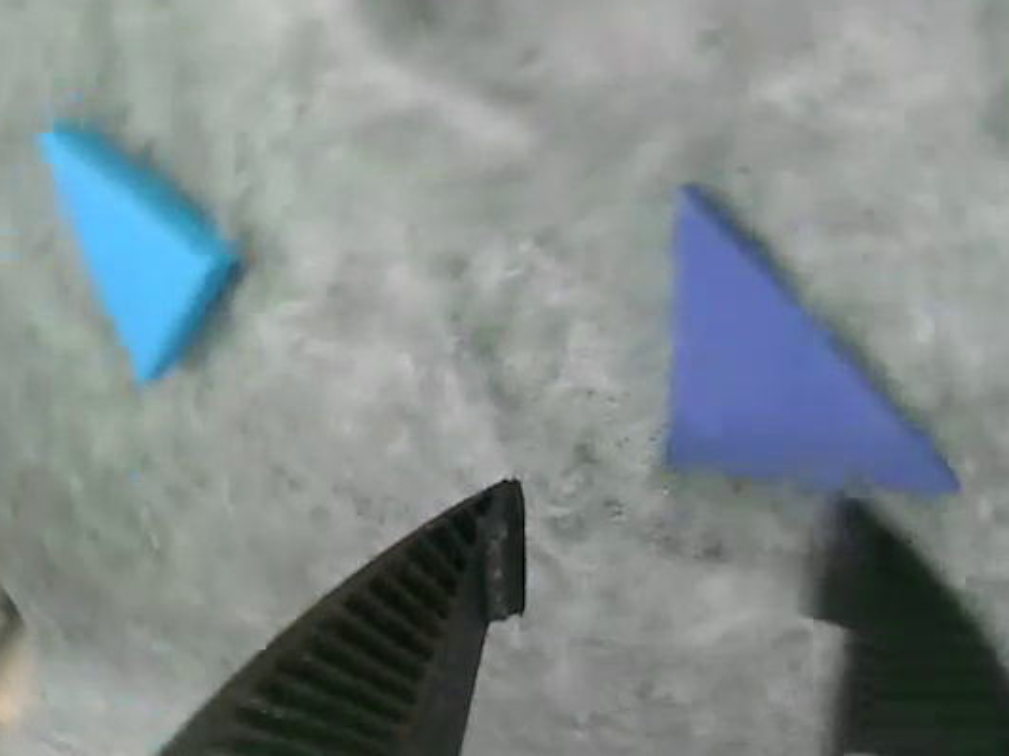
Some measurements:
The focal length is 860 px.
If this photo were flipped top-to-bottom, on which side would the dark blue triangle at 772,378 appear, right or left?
Right
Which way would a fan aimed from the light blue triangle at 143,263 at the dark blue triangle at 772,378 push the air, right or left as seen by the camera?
Right
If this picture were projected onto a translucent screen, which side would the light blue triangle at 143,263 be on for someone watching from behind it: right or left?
Right
